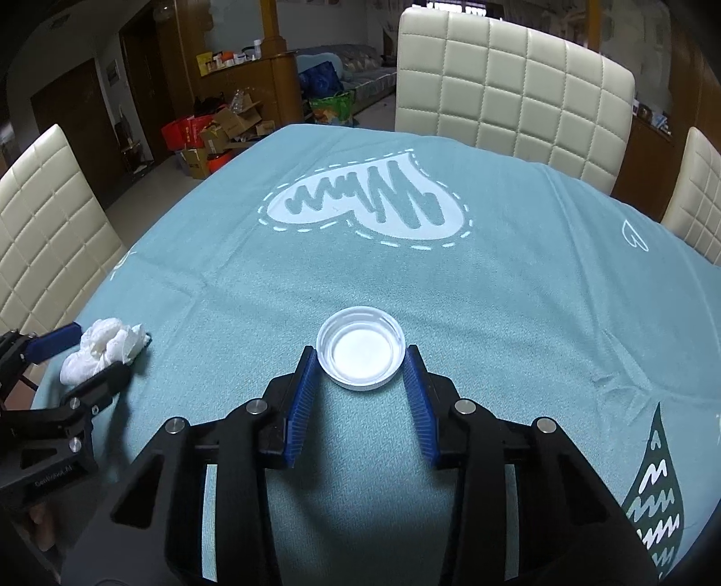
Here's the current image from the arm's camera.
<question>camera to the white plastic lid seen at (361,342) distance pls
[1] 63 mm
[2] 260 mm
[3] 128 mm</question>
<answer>3</answer>
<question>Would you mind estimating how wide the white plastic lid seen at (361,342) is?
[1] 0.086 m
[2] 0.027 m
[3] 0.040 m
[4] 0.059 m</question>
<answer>3</answer>
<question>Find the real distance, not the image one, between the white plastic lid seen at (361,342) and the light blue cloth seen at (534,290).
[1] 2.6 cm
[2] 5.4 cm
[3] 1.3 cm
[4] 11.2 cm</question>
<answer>4</answer>
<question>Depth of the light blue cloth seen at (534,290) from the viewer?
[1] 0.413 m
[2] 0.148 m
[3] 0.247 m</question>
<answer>2</answer>
